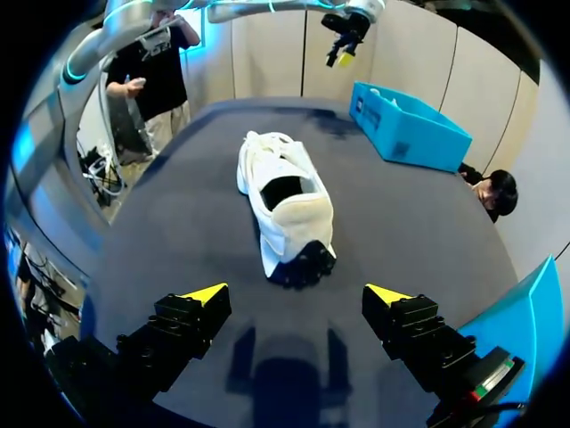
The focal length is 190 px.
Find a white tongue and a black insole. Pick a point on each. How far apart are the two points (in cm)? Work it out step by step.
White tongue: pixel (280, 168), depth ≈ 21.5 cm
Black insole: pixel (281, 187), depth ≈ 22.1 cm
Difference across the image ≈ 2.2 cm
Depth difference = 22.1 − 21.5 = 0.6 cm
Straight-line distance = √(difference across the image² + depth difference²) = √(2.2² + 0.6²) = 2.3 cm
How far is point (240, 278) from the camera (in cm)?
22.6
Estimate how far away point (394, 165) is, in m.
0.42
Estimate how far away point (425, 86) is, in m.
1.18
